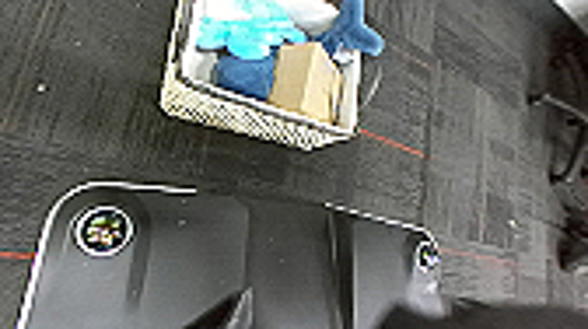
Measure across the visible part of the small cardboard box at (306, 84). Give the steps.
Real size ≈ 13.4 cm
Endpoints: (301, 114), (313, 45)
Size in pixels = √((313 - 301)² + (114 - 45)²) = 70 px
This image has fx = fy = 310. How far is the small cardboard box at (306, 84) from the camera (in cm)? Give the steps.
Distance from the camera = focal length × real size / size in pixels = 310 × 13.4 / 70 = 59.3 cm
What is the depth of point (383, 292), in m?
0.531
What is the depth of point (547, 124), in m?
1.562
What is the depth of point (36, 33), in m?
0.554
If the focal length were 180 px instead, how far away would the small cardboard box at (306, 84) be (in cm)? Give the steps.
Distance from the camera = focal length × real size / size in pixels = 180 × 13.4 / 70 = 34.5 cm
